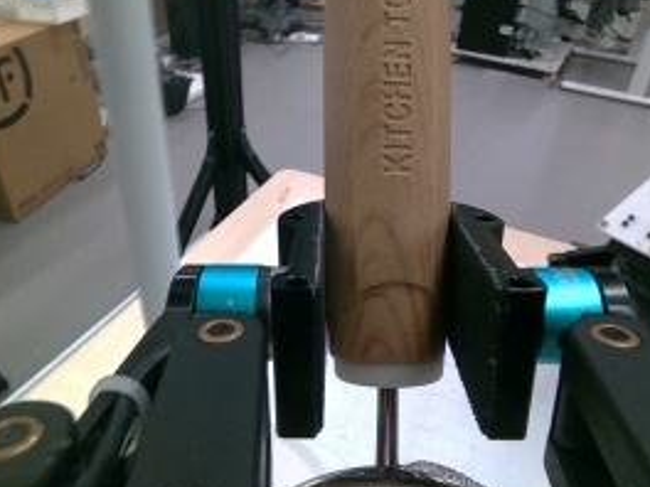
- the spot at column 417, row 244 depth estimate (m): 0.10
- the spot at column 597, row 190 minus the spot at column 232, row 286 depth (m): 1.97
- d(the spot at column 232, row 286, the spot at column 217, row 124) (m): 1.51
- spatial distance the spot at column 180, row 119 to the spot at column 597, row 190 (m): 1.82
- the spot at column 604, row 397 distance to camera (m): 0.06
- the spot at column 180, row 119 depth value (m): 2.47
